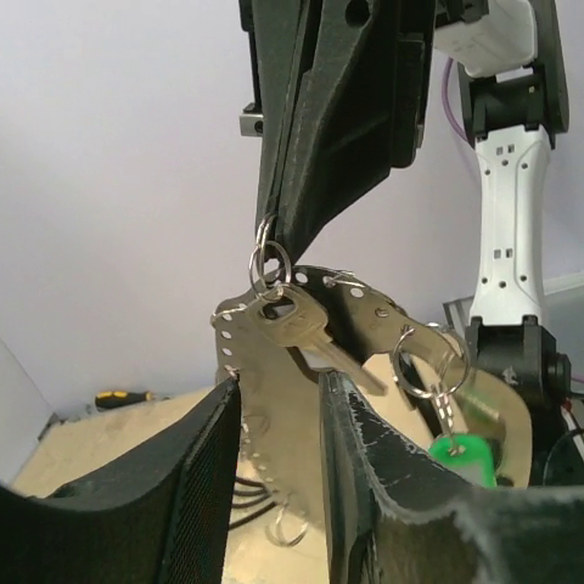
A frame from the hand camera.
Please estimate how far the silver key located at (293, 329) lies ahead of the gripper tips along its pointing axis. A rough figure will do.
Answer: about 2 centimetres
